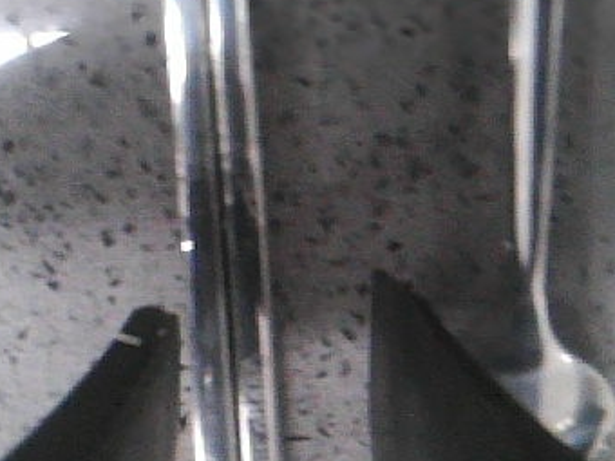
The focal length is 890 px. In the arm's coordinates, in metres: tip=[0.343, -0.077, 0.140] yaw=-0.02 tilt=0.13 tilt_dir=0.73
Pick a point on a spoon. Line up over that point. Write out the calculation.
Spoon: at (561, 389)
Going straight down, the gripper lands at: (269, 286)
Error right in the picture: about 0.048 m
Error up in the picture: about -0.023 m
Picture right, in the arm's axes = (cos(yaw), sin(yaw)) = (cos(-0.02), sin(-0.02)) = (1.000, -0.020)
Picture up, in the arm's axes = (-sin(yaw), cos(yaw)) = (0.020, 1.000)
Move = error right * picture right + error up * picture up = 0.048 * (1.000, -0.020) + (-0.023) * (0.020, 1.000) = (0.048, -0.024) m
Target = tip + move = (0.343, -0.077) + (0.048, -0.024) = (0.391, -0.101) m
Distance to move = sqrt(0.048^2 + (-0.024)^2) = 0.054 m
Lined up before moving (within 0.02 m)? 0.054 >= 0.02, so no
